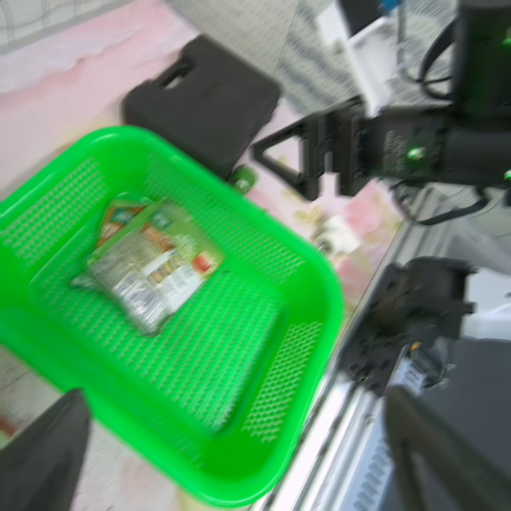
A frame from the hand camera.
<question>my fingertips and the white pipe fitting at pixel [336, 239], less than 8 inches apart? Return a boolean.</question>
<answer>False</answer>
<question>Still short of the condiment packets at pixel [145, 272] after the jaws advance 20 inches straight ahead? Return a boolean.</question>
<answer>False</answer>
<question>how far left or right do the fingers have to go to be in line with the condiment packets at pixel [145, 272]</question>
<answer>Left 4.6 inches.</answer>
